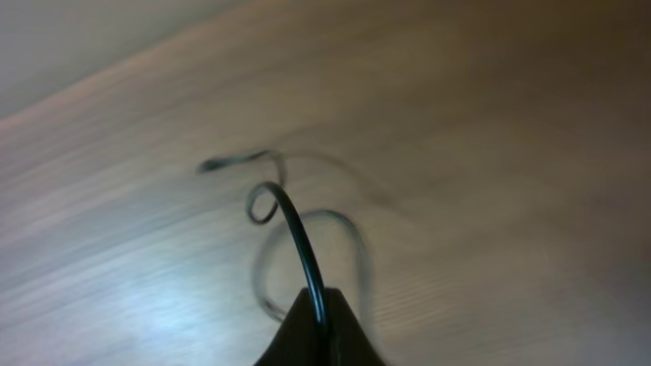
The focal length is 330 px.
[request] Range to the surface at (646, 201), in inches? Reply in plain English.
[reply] Relative to the camera, the surface at (646, 201) sits at a depth of 9.4 inches.
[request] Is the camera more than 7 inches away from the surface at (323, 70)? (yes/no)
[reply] Yes
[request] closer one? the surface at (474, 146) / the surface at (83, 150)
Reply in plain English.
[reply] In this photo, of the surface at (474, 146) and the surface at (83, 150), the one closer to the camera is the surface at (474, 146).
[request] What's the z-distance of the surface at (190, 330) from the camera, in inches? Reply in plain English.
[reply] The depth of the surface at (190, 330) is 11.5 inches.
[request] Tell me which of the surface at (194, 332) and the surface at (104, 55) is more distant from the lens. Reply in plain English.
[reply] Of the surface at (194, 332) and the surface at (104, 55), the camera is farther from the surface at (104, 55).
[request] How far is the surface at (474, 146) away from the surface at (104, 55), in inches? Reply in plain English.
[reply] The Euclidean distance from the surface at (474, 146) to the surface at (104, 55) measures 17.2 inches.
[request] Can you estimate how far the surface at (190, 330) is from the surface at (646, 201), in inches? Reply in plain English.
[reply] The Euclidean distance from the surface at (646, 201) to the surface at (190, 330) measures 14.8 inches.
